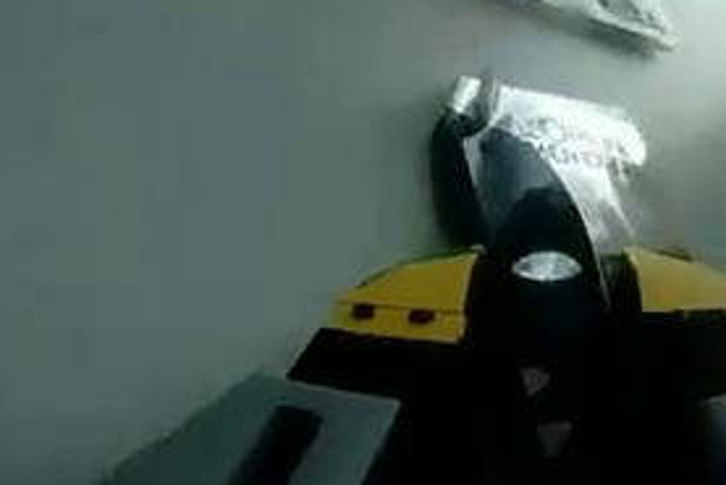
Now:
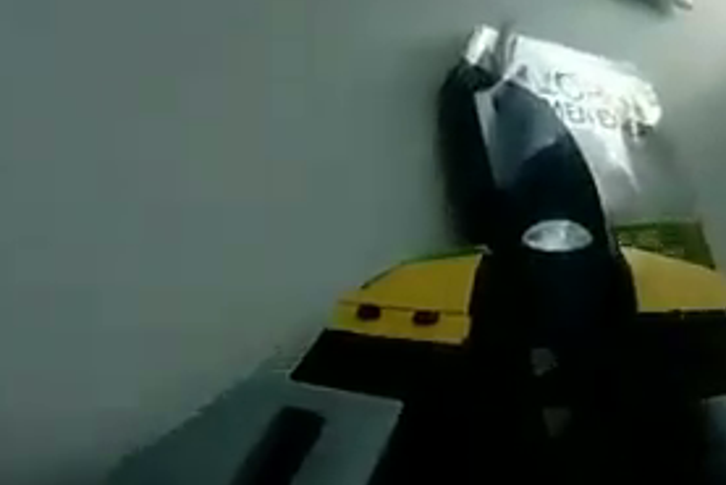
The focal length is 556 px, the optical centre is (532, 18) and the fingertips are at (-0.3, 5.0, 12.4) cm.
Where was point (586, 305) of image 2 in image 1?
[579, 323]
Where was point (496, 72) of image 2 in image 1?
[481, 119]
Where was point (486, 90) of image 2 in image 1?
[472, 136]
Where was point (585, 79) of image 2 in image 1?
[569, 123]
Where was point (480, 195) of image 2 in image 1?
[471, 232]
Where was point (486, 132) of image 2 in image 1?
[474, 175]
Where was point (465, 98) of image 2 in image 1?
[453, 145]
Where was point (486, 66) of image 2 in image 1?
[471, 115]
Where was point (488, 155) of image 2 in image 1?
[477, 196]
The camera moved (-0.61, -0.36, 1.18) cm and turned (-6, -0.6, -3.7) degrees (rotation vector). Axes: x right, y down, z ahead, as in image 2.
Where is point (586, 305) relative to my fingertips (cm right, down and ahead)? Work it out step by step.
In image 1: (579, 323)
Lens distortion: too large to triangulate
Depth ≈ 9.9 cm
Right of the camera ≈ 1.1 cm
Down from the camera ≈ 5.7 cm
Offset = (right, down, depth) - fingertips = (1.1, 5.7, 9.9) - (-0.3, 5.0, 12.4) = (1.4, 0.7, -2.5) cm
Is that point where the fingertips would close? yes
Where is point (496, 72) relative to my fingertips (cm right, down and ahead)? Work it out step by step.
In image 1: (481, 119)
Lens distortion: too large to triangulate
Depth ≈ 17.4 cm
Right of the camera = (x - centre x) · depth / focal length = (496 - 532) · 17.4 / 556 = -1.1 cm
Down from the camera = (y - centre y) · depth / focal length = (72 - 18) · 17.4 / 556 = 1.7 cm
Offset = (right, down, depth) - fingertips = (-1.1, 1.7, 17.4) - (-0.3, 5.0, 12.4) = (-0.8, -3.3, 5.0) cm
Is that point where the fingertips would close? no
